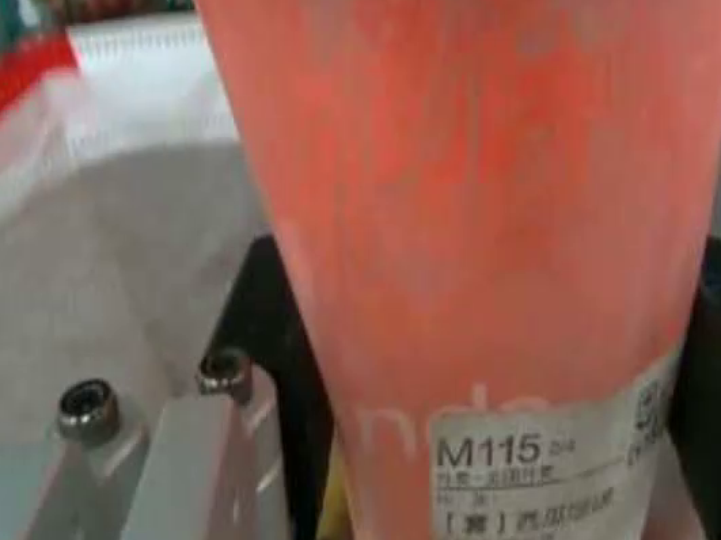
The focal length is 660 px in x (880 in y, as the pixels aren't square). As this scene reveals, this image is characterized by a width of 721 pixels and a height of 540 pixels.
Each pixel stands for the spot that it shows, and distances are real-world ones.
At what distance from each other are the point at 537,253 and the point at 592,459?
0.030 metres

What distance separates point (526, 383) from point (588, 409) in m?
0.010

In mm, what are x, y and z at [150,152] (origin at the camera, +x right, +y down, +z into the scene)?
(-54, -23, 178)

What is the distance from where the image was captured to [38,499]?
0.240 ft

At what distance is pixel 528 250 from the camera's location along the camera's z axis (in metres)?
0.068

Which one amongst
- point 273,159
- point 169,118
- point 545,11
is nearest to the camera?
point 545,11

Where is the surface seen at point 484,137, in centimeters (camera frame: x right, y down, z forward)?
(1.2, -0.9, 6.1)

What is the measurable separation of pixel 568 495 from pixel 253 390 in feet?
0.143

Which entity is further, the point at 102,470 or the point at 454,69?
the point at 102,470

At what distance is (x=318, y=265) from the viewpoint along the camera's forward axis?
0.079 metres

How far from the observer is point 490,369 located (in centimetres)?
7.6

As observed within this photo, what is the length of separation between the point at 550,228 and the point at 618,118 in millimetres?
11

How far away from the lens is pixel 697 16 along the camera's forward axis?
59 millimetres

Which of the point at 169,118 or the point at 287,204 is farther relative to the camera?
the point at 169,118

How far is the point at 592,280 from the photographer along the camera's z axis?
0.232 ft

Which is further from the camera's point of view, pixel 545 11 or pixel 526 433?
pixel 526 433

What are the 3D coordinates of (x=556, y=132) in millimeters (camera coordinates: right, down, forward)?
(19, -10, 61)

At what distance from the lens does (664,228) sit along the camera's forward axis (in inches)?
2.82

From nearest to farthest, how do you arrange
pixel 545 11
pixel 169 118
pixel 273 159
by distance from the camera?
pixel 545 11, pixel 273 159, pixel 169 118

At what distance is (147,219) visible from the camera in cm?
19.1

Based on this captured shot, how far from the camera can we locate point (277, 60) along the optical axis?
0.065 meters

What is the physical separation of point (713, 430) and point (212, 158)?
0.134m

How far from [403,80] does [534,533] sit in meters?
0.054
